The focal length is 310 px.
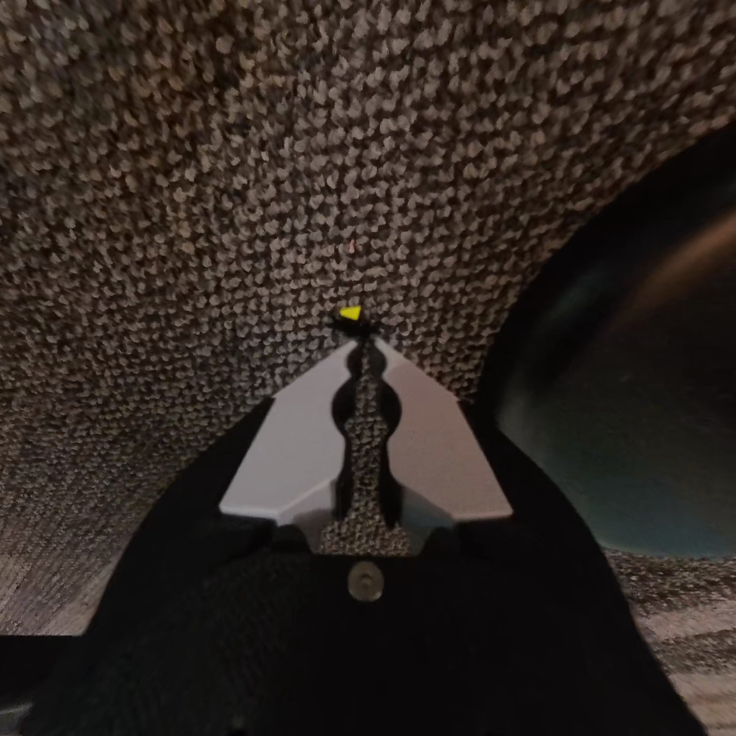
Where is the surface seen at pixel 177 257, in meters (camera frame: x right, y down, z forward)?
(-0.085, -0.049, 0.137)

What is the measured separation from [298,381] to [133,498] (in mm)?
250

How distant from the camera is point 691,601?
288 mm

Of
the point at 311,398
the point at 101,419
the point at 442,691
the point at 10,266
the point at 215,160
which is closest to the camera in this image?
the point at 442,691

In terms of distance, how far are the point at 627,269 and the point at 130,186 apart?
191mm

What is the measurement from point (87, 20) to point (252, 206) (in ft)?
0.22

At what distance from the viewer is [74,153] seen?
11.7 centimetres

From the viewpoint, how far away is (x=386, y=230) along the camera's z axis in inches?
4.97

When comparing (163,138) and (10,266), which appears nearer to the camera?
(163,138)

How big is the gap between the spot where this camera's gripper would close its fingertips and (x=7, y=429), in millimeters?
260

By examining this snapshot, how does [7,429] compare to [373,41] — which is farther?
[7,429]

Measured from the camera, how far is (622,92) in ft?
0.33

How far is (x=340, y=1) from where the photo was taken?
0.09 m

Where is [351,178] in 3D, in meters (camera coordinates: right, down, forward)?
(-0.006, -0.071, 0.116)

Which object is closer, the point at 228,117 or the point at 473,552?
the point at 473,552

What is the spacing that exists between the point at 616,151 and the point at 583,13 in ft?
0.13

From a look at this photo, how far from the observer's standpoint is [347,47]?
0.317ft

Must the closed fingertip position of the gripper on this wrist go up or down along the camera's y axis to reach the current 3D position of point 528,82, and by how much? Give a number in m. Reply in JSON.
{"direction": "up", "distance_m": 0.077}

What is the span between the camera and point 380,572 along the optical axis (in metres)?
0.05

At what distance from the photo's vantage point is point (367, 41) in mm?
96

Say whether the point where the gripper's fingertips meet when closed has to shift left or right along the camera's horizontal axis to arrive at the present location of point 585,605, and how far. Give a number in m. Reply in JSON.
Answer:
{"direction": "right", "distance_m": 0.036}

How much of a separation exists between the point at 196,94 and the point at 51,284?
116 millimetres

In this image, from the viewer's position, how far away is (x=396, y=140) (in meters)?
0.11

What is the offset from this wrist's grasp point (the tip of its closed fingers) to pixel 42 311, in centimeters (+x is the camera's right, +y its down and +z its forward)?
(-16.5, -1.4, 0.4)

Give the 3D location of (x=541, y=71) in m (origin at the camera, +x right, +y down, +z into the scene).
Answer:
(0.055, -0.093, 0.097)

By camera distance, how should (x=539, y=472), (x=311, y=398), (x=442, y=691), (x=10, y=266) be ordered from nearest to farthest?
(x=442, y=691)
(x=539, y=472)
(x=311, y=398)
(x=10, y=266)

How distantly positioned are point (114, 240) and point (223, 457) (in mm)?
123
